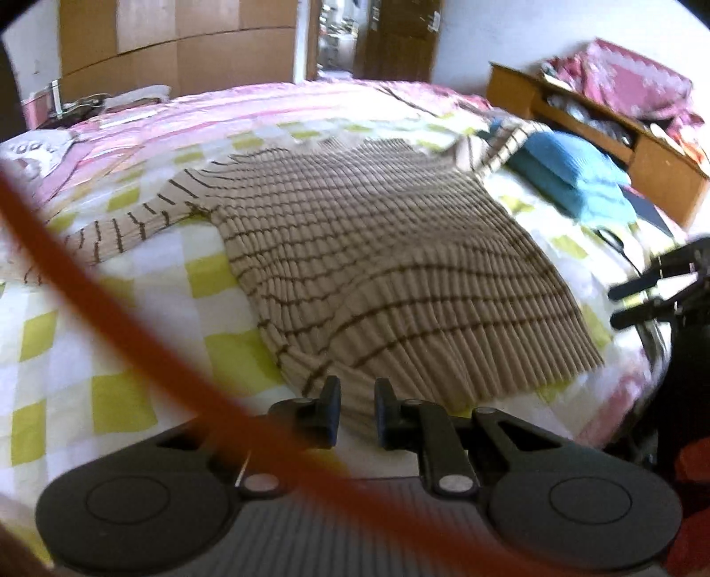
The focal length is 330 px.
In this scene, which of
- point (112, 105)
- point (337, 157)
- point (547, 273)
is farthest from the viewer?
point (112, 105)

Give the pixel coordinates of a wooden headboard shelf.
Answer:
(656, 164)

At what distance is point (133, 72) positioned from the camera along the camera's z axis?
1319 mm

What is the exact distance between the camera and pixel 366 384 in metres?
0.213

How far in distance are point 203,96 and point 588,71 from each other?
1.919 m

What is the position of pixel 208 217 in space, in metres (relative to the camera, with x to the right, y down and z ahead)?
(-0.167, -0.103, 0.336)

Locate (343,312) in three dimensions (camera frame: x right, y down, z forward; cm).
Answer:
(-1.1, 0.3, 25.0)

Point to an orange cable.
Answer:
[132, 323]

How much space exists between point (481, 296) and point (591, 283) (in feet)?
0.654

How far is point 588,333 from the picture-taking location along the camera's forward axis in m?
0.275

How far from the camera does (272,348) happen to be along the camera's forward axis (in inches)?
9.30

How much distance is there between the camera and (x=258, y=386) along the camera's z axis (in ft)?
0.717

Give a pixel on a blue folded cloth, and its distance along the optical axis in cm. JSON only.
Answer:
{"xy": [572, 177], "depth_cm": 41.1}

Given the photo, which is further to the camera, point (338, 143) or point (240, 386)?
point (338, 143)

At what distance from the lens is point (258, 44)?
1.632 metres

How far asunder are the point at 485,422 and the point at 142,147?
0.836 m

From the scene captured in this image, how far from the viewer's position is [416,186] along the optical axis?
426mm

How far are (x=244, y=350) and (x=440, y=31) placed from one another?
9.478 feet

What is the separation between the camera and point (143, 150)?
56.4 cm

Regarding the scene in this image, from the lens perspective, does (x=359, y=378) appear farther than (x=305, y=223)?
No
